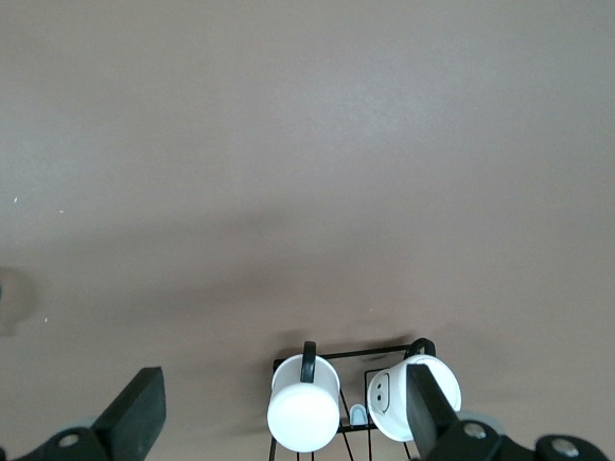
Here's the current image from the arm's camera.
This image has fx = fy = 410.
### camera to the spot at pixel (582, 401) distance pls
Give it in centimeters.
65.1

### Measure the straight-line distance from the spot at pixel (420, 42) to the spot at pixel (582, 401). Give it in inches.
24.1

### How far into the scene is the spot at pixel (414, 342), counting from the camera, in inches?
22.8

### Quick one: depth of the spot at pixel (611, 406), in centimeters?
65.3

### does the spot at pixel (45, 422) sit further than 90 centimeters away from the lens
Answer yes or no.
no

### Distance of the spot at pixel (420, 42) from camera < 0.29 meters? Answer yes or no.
no

